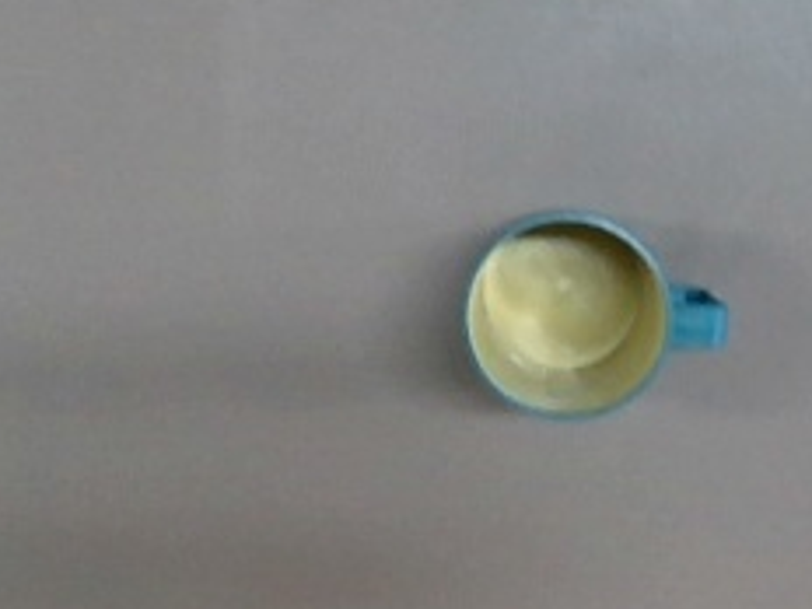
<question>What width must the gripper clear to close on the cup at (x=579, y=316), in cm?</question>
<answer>roughly 9.2 centimeters</answer>
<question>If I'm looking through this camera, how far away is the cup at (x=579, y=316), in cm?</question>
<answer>roughly 61.5 centimeters</answer>
